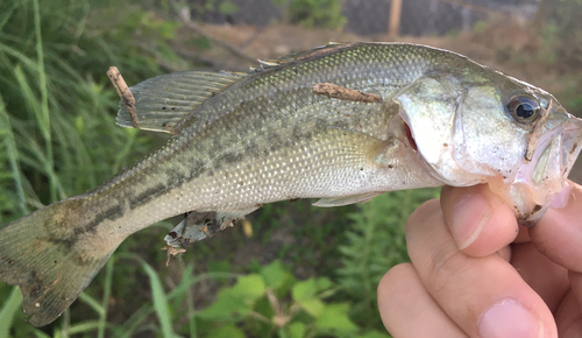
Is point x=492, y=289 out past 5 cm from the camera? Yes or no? yes
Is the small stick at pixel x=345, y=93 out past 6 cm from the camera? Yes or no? yes
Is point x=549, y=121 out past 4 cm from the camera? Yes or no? yes
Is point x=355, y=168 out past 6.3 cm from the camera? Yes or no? yes
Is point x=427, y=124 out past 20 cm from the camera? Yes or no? no
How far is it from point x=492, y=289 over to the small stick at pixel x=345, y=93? approx. 6.2 cm
